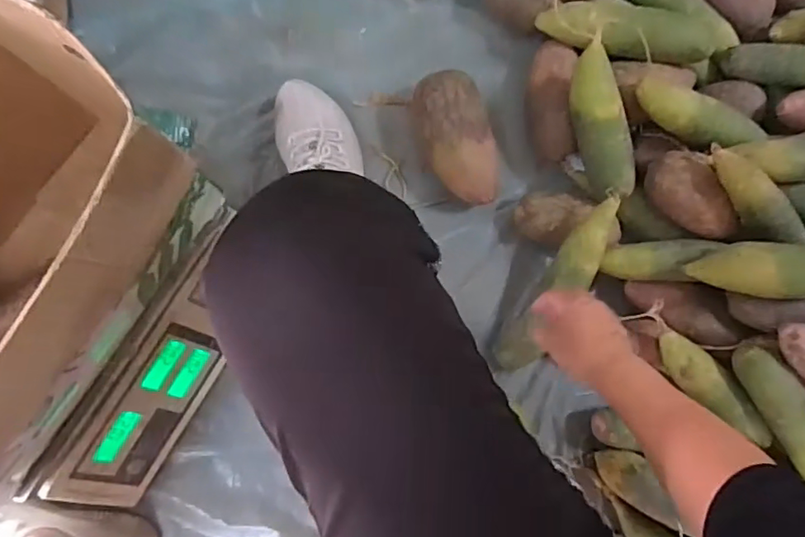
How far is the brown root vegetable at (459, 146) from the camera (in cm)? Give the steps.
Opposite edges: (437, 71), (477, 205)
Real span ≈ 17.0 cm
Apparent span = √((477 - 437)² + (205 - 71)²) = 140 px
Focal length ≈ 550 px
Depth = focal length · real span / apparent span = 550 · 17.0 / 140 = 66.8 cm
